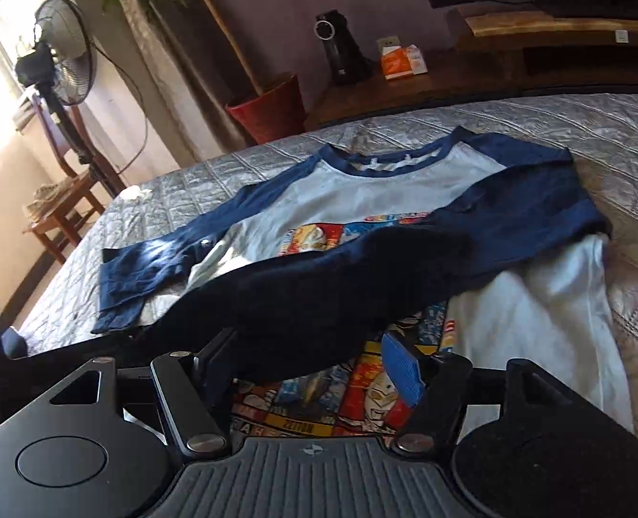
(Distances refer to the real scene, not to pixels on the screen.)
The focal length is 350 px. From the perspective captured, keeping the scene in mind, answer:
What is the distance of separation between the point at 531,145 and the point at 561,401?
0.327 metres

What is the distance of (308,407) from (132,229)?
0.500 metres

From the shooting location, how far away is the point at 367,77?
3.448 ft

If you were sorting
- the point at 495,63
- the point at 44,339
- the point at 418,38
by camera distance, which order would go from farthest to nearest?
1. the point at 418,38
2. the point at 495,63
3. the point at 44,339

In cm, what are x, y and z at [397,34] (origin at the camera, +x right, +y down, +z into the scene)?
(28.8, -81.4, 108.7)

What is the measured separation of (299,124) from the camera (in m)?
1.093

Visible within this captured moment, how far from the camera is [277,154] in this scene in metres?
0.522

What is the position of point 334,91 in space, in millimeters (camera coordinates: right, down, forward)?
(52, -542, 1061)

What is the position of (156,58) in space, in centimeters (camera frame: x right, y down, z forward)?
(-56.5, -69.7, 100.3)

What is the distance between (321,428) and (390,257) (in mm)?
120

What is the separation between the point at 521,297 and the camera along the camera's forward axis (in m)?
0.211

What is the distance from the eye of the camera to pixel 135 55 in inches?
39.29

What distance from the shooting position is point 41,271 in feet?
6.262

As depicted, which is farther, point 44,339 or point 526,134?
point 44,339

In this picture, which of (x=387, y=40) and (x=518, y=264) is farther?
(x=387, y=40)

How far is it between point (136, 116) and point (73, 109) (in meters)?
0.267

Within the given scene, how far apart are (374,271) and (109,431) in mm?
196

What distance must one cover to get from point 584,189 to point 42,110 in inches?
79.92

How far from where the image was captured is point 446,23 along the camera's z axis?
3.279ft

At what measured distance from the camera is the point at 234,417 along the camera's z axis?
0.234 metres

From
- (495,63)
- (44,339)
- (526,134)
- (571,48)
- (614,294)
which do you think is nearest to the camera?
(614,294)

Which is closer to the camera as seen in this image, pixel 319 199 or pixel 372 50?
pixel 319 199

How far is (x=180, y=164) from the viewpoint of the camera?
125.3cm
